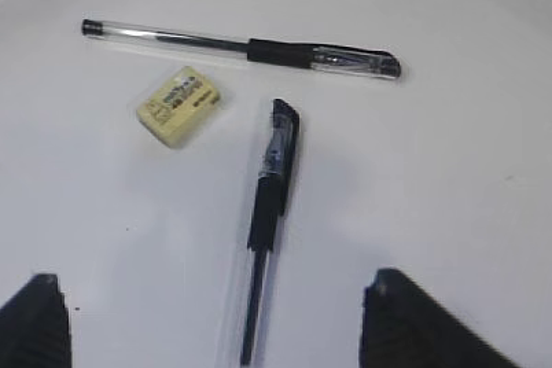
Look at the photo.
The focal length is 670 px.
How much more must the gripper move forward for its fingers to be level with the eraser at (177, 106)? Approx. 17.4 cm
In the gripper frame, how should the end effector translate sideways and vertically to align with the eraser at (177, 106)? 1.1 cm left, then 3.0 cm down
